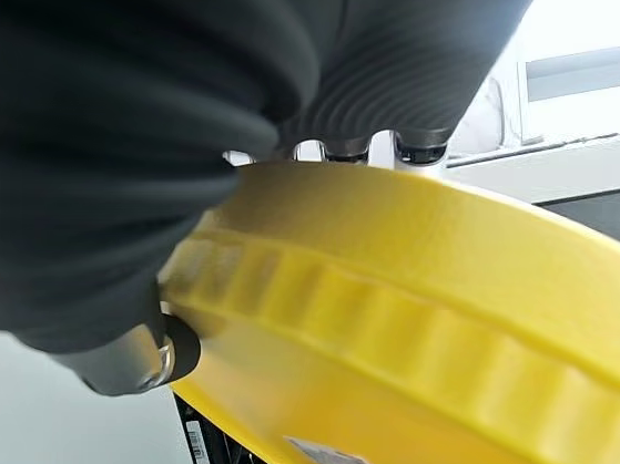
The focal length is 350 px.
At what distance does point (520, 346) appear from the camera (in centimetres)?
7.0

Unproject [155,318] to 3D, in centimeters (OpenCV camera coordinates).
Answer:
(-3.9, 2.2, 8.8)

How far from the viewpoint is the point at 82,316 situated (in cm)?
6.9

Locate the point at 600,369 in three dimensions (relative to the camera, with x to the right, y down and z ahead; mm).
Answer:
(54, 26, 66)

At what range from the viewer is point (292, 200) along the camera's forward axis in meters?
0.089

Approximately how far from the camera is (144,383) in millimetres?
92

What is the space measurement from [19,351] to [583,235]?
1.732 feet

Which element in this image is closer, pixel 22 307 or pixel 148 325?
pixel 22 307

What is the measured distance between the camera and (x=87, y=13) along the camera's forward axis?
0.042 m

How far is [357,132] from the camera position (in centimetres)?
9.8

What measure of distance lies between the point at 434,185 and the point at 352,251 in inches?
0.94

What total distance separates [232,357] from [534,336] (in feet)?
0.249

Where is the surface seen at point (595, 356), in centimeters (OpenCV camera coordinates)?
(5.3, 2.3, 6.7)

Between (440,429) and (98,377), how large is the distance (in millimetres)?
81

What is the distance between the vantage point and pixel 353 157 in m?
0.114

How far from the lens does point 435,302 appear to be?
0.074 m

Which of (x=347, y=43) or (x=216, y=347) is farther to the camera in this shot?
(x=216, y=347)

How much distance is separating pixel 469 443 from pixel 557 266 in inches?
1.62

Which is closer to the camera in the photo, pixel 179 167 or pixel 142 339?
pixel 179 167

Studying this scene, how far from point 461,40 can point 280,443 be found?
0.487 ft

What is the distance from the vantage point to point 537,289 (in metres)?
0.070
